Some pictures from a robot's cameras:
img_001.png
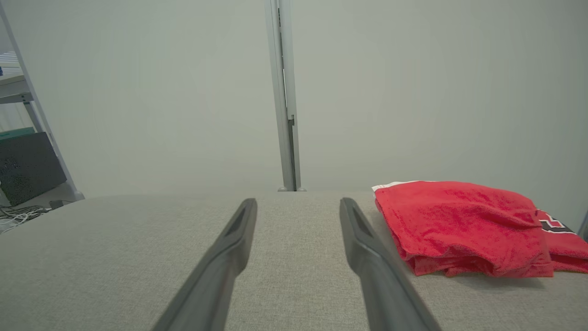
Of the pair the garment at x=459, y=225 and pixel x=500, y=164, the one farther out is pixel x=500, y=164.
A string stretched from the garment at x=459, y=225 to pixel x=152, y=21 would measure 0.96 m.
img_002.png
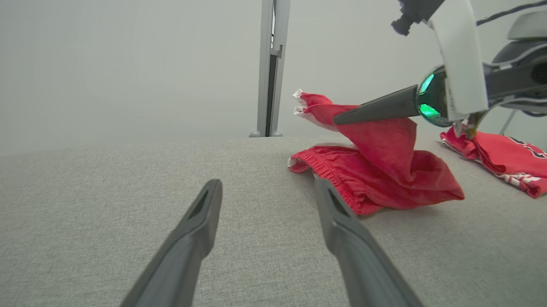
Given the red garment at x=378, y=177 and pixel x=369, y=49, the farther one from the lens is pixel x=369, y=49.
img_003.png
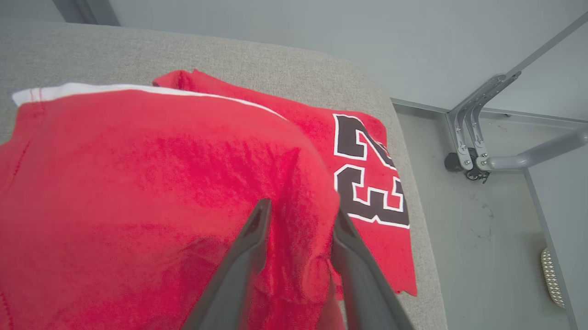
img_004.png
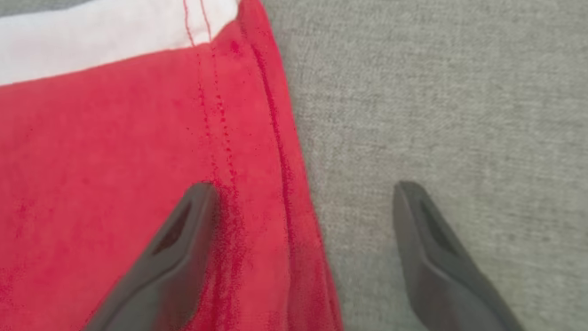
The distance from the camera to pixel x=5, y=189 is 0.12 m.
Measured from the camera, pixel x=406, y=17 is 0.13 m away.
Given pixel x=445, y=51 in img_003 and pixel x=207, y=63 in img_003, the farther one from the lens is pixel x=445, y=51 in img_003.
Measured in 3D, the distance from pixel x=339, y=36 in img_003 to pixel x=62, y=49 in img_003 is 0.51 m.
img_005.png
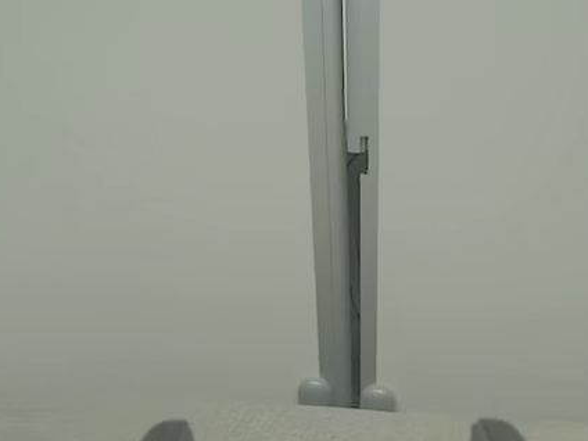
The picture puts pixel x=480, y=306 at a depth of 0.70 m.
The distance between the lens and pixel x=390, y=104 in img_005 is 0.68 m.
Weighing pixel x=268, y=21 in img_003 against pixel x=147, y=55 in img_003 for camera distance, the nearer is pixel x=147, y=55 in img_003.
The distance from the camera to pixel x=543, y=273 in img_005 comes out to 0.67 m.
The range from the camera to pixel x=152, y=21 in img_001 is 0.69 m.
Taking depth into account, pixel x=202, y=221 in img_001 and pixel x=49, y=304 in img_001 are 0.21 m apart.
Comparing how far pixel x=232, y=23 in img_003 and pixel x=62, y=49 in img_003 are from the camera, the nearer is pixel x=62, y=49 in img_003.
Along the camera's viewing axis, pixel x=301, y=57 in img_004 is 0.13 m out.
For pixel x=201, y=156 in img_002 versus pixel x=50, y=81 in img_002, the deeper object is pixel x=50, y=81 in img_002.
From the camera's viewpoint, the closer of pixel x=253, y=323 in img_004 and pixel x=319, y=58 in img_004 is pixel x=253, y=323 in img_004.
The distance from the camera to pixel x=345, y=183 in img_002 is 0.26 m.
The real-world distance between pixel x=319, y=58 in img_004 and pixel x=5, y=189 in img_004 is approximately 0.10 m.
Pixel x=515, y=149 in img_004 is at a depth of 0.10 m.
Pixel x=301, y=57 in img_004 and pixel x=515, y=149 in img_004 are 0.06 m apart.
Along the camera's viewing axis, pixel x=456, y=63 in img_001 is 0.62 m out.
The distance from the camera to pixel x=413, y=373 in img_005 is 0.73 m.
